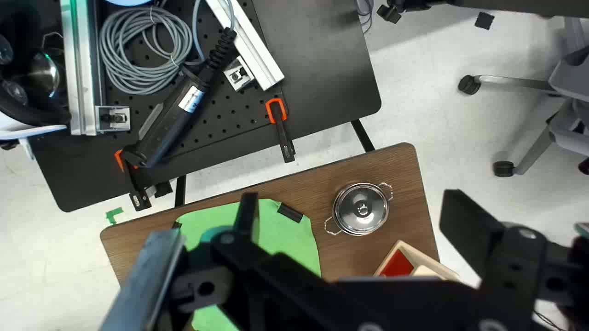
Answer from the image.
Operator: Need to know the nearer one: the surface at (249, 229) or the surface at (116, 25). Tell me briefly.
Robot: the surface at (249, 229)
Operator: How far is the surface at (505, 27) to the surface at (379, 130)? Tell me briefly.
Robot: Looks like 22.8 inches.
Operator: camera distance: the surface at (39, 205) less than the surface at (320, 90)? (Y/N)
Robot: N
Operator: Find the depth of the surface at (360, 125). Tell me briefly.
Robot: Roughly 45.6 inches.
Operator: Tell me the distance from the camera to the surface at (505, 27). Answer in a sentence.
Robot: I'd estimate 48.4 inches.
